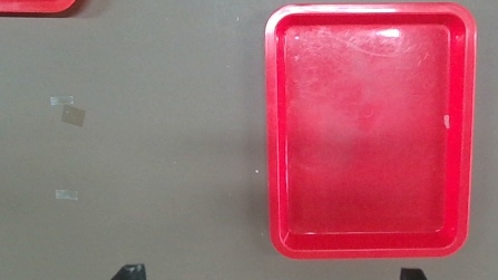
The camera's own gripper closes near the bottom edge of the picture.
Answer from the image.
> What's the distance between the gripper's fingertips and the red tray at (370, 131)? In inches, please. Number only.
17.0
